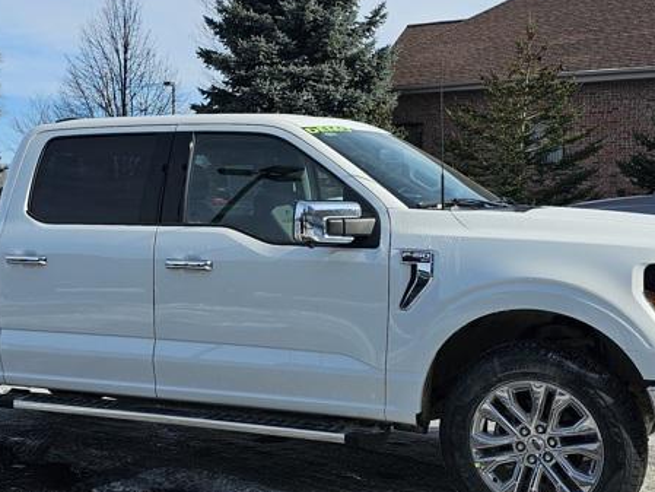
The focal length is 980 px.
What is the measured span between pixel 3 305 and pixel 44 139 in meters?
0.98

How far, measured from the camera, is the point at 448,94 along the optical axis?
25.3 metres

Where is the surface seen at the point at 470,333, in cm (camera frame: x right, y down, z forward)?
(65, 40, 457)

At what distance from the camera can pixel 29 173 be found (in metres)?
5.46

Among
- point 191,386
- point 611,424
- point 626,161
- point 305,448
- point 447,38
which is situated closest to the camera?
point 611,424

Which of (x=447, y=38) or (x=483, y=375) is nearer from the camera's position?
(x=483, y=375)

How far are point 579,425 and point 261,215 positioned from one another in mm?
1762

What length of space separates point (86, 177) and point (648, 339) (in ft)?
9.83

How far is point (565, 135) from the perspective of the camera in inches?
822

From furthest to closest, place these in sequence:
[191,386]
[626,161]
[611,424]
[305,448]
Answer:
1. [626,161]
2. [305,448]
3. [191,386]
4. [611,424]

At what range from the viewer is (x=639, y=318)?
409 centimetres

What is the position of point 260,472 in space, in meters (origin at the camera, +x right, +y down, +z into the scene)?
(-0.37, 1.22, 5.38)

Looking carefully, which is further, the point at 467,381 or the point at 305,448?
the point at 305,448

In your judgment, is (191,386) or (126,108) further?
(126,108)

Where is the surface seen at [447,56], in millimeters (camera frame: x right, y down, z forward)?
(3182, -5072, 26271)

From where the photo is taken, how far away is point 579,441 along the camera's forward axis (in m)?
4.21

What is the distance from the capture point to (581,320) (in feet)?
13.7

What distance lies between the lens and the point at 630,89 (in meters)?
23.6

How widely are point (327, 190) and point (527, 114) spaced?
53.3 ft

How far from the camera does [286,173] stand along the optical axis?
4.91 m

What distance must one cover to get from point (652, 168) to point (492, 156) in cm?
338

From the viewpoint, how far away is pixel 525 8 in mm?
26963

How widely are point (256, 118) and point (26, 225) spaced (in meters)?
1.41
